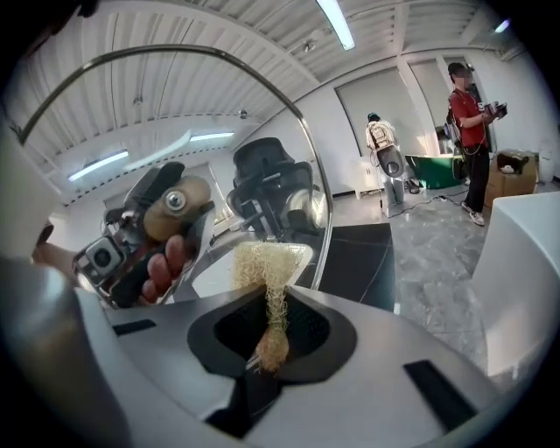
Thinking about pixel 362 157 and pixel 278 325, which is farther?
pixel 362 157

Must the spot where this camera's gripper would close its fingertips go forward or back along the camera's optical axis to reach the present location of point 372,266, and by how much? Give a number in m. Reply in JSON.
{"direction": "forward", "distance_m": 0.109}

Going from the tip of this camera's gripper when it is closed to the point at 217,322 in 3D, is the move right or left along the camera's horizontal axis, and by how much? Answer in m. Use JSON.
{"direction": "left", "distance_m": 0.026}

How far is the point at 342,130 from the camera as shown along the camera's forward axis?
2.475 m

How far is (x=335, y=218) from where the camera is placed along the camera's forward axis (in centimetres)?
215.5

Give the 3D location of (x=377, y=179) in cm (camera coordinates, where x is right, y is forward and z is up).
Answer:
(189.6, 213.0, 79.1)

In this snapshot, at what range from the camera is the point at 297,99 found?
8.352 ft

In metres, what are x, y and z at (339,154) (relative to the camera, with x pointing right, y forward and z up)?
(1.438, 2.749, 1.563)

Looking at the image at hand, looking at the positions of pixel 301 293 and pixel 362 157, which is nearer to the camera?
pixel 301 293

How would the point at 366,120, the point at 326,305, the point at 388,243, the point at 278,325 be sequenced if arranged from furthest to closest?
the point at 366,120 > the point at 388,243 > the point at 278,325 > the point at 326,305

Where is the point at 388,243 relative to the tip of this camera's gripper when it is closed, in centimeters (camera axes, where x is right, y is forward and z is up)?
(25.0, 13.3, 0.3)

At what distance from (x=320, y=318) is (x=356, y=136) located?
137.75 inches

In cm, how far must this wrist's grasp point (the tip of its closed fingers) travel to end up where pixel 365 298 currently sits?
16.9

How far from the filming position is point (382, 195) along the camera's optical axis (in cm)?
215.9

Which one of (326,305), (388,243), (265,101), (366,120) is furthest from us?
(265,101)

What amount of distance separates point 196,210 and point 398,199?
2.551m

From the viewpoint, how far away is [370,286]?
181 mm

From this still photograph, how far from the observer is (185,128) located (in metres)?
1.984

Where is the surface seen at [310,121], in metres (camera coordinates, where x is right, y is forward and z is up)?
(0.771, 2.732, 2.436)

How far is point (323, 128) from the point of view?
8.739ft

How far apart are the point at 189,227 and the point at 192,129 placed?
3392mm

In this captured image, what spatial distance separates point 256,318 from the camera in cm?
8.2

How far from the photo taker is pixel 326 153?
2900 millimetres

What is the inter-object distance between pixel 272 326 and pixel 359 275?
19.8 centimetres

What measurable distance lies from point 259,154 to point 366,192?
2.810 m

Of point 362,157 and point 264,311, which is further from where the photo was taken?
point 362,157

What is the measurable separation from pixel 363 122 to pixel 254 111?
8.771 feet
